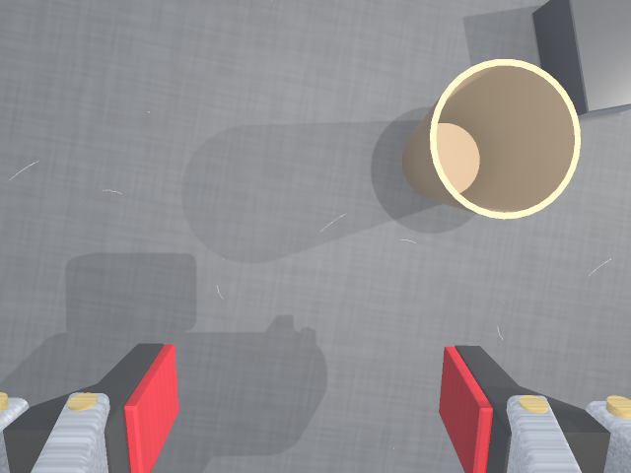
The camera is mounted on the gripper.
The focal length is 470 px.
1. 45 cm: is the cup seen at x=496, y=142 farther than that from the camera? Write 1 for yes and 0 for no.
0
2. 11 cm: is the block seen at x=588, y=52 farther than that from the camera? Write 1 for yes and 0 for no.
1
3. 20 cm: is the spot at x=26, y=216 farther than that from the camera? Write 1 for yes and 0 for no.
1
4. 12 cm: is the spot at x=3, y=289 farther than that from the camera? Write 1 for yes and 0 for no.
1
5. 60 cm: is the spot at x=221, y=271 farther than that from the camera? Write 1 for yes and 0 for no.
0
